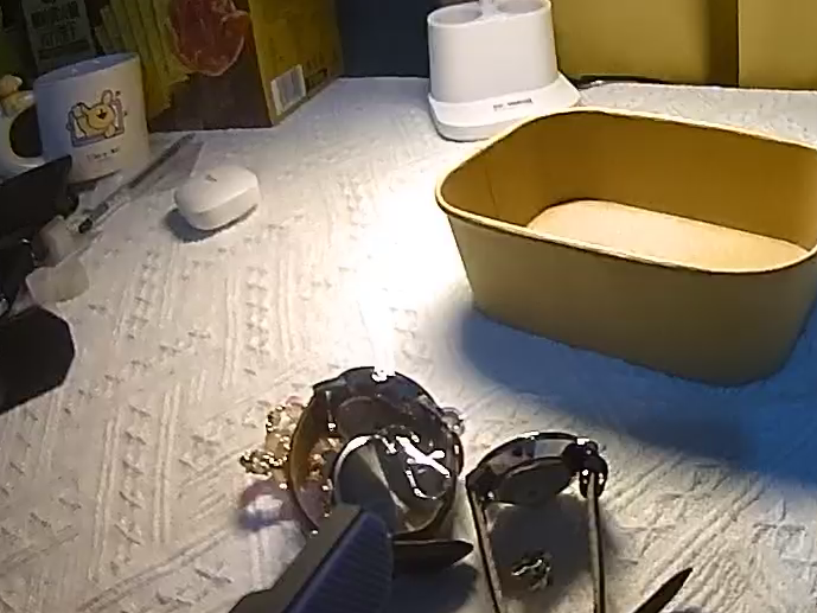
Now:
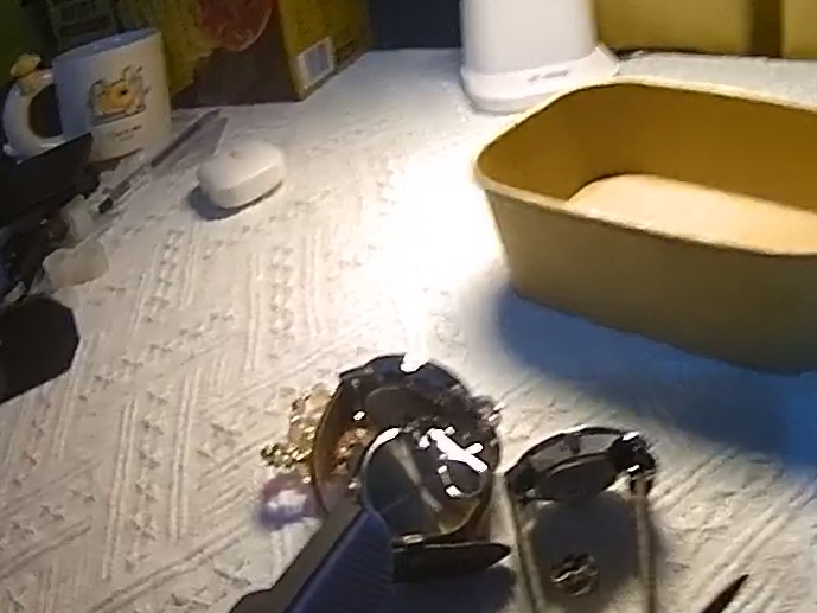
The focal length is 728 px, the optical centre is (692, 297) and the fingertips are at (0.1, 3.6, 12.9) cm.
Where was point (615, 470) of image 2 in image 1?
[569, 474]
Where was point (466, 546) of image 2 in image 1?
[431, 543]
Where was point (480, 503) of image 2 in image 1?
[444, 504]
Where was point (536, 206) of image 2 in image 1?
[498, 230]
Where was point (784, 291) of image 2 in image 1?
[729, 308]
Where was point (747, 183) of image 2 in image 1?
[697, 206]
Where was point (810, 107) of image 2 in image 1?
[761, 133]
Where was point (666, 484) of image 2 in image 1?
[618, 487]
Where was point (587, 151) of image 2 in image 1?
[546, 177]
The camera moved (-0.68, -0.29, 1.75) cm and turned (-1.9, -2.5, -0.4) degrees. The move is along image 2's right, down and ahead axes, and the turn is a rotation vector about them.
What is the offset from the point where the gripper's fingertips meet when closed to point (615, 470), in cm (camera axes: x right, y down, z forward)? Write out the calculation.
In image 1: (569, 474)
Lens distortion: small
Corrected for the turn = (569, 474) rotated by (1.9, 2.5, 0.4) degrees = (601, 447)
Parallax in y = 447 − 470 = -23 px
Pixels from centre = 447 − 297 = 150 px
Depth = (focal length × move down − pixels from centre × move ahead) ÷ parallax = (728 × (-0.29) − 150 × 1.75) ÷ (-23) = (-211.12 − 262.5) ÷ (-23) = -473.62 ÷ (-23) = 20.6 cm
Right of the camera = (x − centre x) × depth ÷ focal length = (615 − 692) × 20.6 ÷ 728 = -2.2 cm
Down from the camera = (y − centre y) × depth ÷ focal length = (470 − 297) × 20.6 ÷ 728 = 4.9 cm
Offset = (right, down, depth) − fingertips = (-2.2, 4.9, 20.6) − (0.1, 3.6, 12.9) = (-2.3, 1.3, 7.7) cm
Between the fingers? no
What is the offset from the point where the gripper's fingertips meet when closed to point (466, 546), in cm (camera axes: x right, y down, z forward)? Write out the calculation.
In image 1: (431, 543)
Lens distortion: too large to triangulate
Estimated depth ≈ 18.9 cm
Right of the camera ≈ -6.3 cm
Down from the camera ≈ 7.0 cm
Offset = (right, down, depth) − fingertips = (-6.3, 7.0, 18.9) − (0.1, 3.6, 12.9) = (-6.4, 3.4, 6.0) cm
Between the fingers? no
